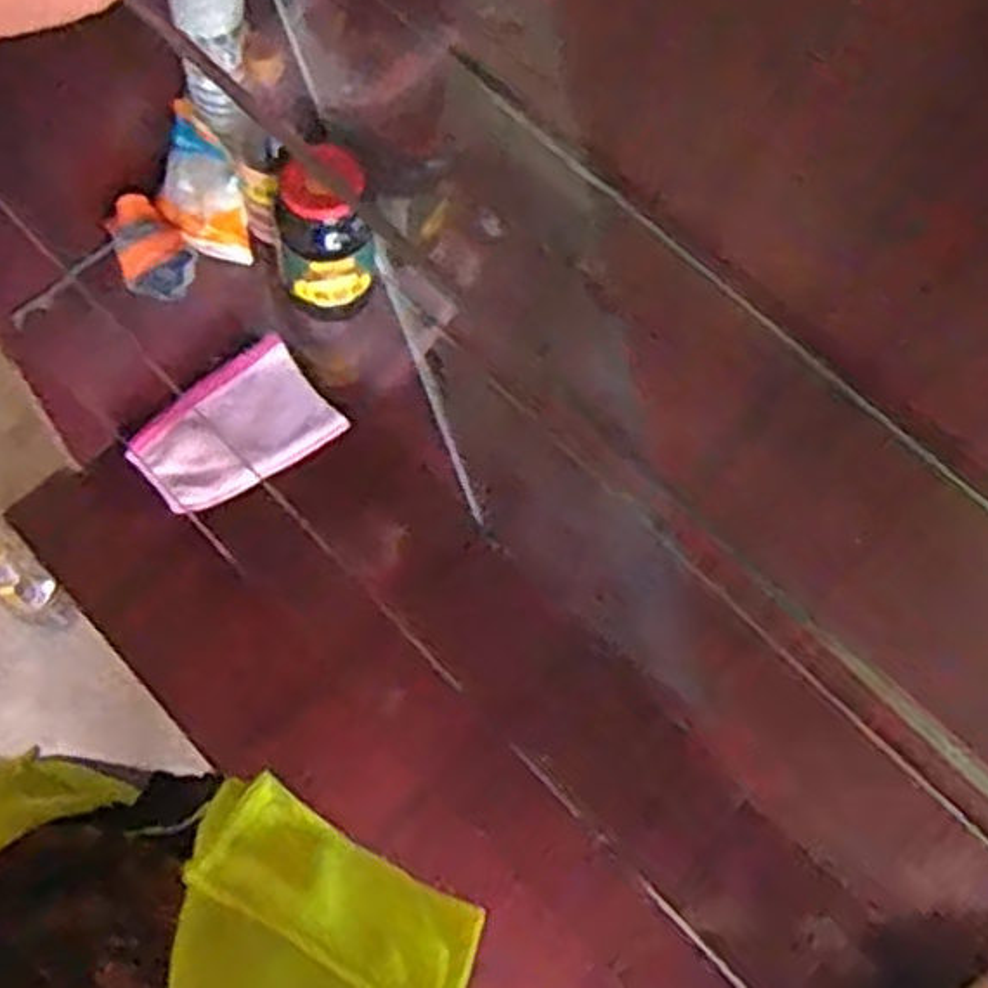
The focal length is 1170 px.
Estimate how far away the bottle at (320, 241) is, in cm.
100.5
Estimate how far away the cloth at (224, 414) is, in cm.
138.8
